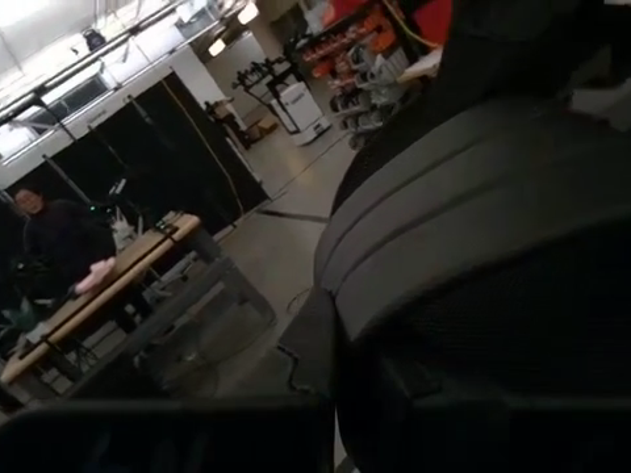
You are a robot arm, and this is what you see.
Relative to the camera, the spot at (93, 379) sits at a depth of 1.9 m.
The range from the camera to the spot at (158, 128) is 4.0 m.
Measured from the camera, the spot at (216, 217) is 4.3 m away.
